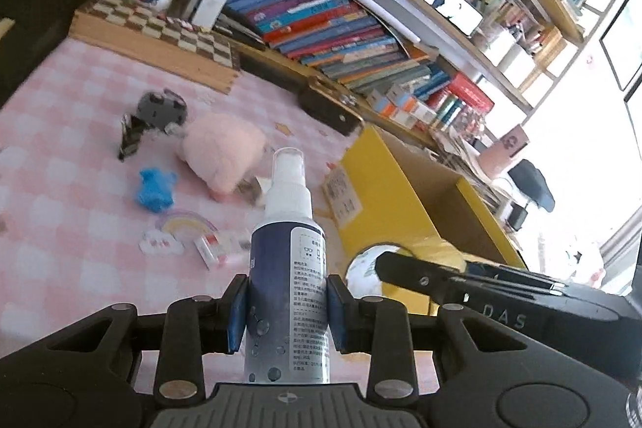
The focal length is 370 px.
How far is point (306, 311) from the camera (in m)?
0.123
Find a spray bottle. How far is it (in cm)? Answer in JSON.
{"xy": [289, 292], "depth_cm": 12.7}
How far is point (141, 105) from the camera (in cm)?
38.8
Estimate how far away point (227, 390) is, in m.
0.061
